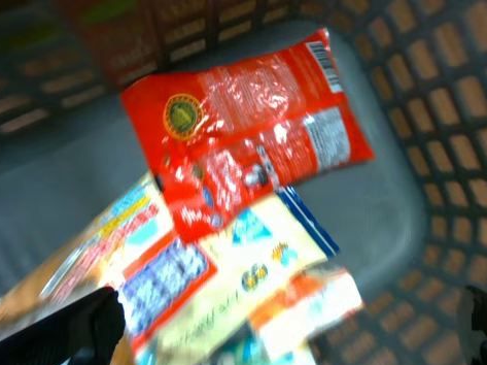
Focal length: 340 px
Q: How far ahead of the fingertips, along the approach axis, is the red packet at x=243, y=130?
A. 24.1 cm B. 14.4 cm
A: B
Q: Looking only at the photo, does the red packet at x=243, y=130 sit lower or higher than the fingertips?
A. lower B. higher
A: B
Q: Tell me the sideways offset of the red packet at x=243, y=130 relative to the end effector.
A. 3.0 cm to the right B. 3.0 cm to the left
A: B
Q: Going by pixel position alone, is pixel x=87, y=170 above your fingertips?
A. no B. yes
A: B
